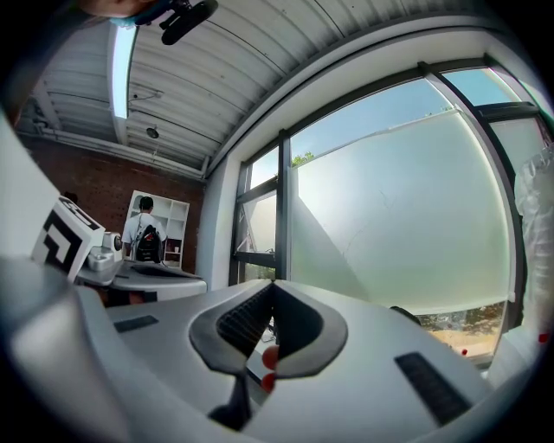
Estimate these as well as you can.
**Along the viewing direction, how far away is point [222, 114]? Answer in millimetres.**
1408

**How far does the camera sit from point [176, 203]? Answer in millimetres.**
1934

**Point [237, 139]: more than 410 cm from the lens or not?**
No.

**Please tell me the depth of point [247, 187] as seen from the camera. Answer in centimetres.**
195.1

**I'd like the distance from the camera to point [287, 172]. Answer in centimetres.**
128.6

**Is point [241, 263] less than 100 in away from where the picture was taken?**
Yes.

